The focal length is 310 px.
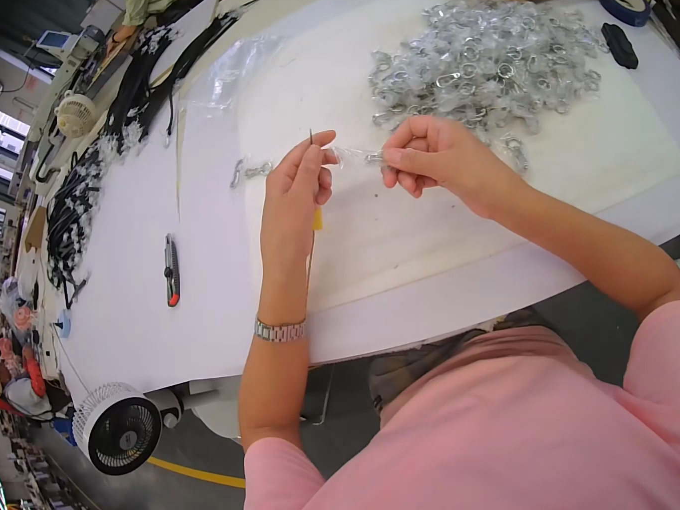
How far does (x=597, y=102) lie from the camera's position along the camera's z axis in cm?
29.0

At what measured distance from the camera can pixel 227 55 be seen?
619 mm

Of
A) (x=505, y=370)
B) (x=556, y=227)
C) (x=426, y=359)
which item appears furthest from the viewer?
(x=426, y=359)

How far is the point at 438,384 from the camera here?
360 millimetres

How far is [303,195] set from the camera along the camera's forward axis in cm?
32.9

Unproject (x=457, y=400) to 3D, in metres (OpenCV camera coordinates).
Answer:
(0.132, 0.168, 0.305)

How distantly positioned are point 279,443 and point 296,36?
75.2 centimetres

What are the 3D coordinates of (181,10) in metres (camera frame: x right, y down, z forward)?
(-0.844, -1.232, 1.043)

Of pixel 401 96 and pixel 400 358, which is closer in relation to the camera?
pixel 401 96

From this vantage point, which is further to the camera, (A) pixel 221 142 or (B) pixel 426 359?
(A) pixel 221 142

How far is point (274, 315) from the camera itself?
1.124ft

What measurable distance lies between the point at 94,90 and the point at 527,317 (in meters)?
1.911

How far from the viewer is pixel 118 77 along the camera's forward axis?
950mm

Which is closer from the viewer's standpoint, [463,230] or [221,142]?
[463,230]

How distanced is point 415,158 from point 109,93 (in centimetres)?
154.3

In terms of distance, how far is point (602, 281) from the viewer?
0.239 metres

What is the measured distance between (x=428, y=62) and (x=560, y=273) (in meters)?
0.326

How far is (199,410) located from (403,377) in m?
0.743

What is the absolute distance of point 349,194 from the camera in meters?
0.423

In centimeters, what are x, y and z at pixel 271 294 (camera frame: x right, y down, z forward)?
(-7.8, 4.4, 34.0)

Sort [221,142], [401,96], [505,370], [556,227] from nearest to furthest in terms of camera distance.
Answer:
[556,227] → [505,370] → [401,96] → [221,142]

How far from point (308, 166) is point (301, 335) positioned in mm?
198

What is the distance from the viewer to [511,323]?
1.516 ft
